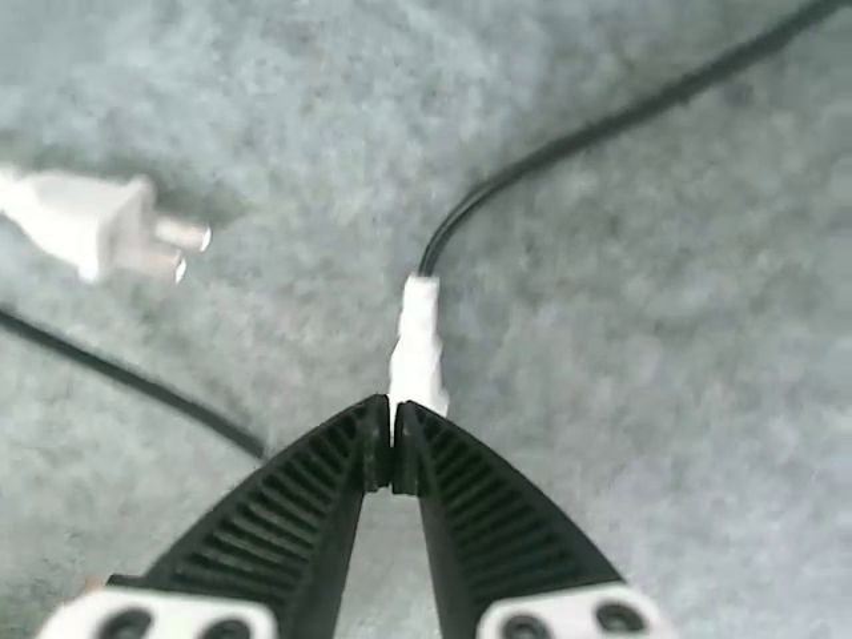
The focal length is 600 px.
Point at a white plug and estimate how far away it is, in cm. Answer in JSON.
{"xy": [101, 226], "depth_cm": 13.5}
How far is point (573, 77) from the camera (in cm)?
11.8
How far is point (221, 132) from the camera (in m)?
0.129
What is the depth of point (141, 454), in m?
0.180
